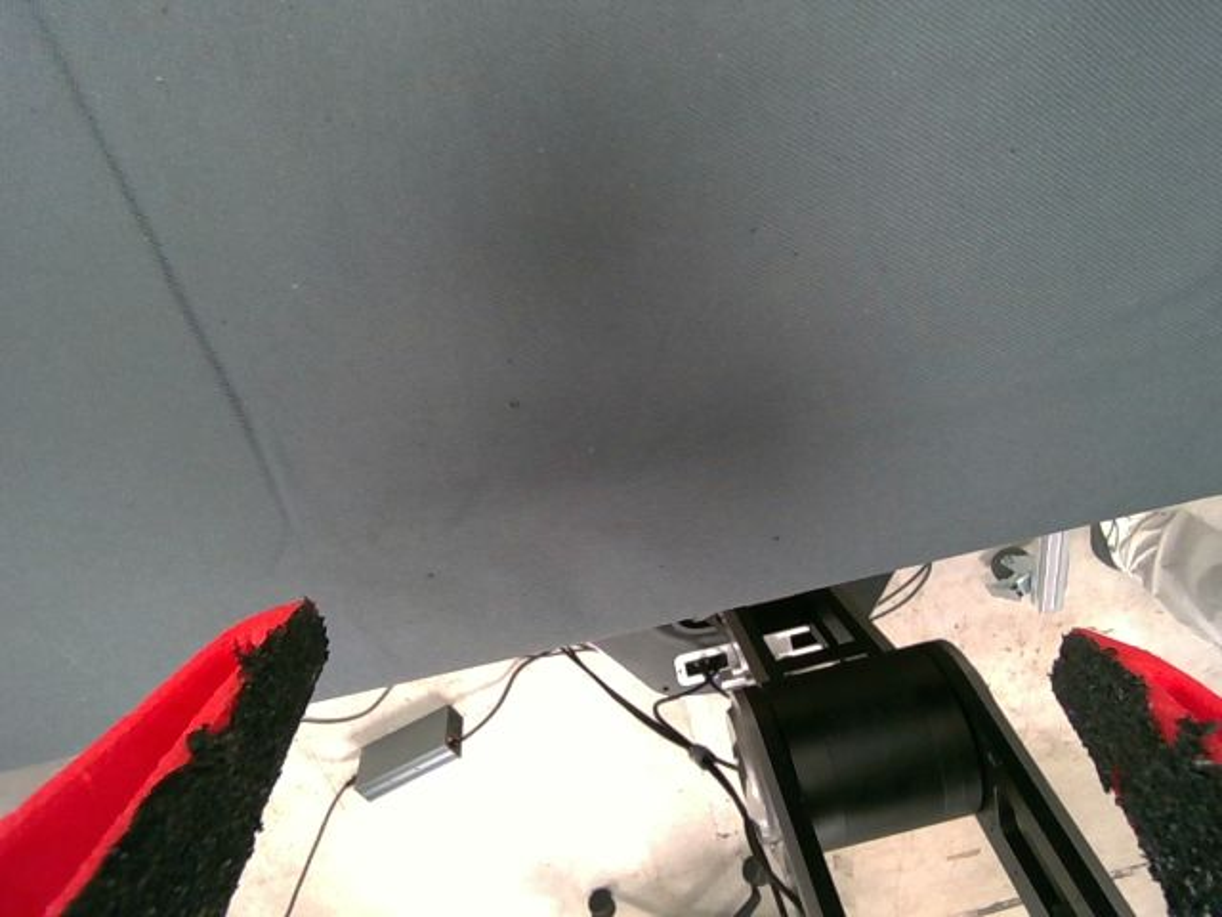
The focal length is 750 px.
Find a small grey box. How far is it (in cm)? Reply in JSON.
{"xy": [426, 744], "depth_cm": 137.3}
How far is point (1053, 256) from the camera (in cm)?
20.3
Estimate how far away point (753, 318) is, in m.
0.199
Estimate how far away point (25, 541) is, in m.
0.200
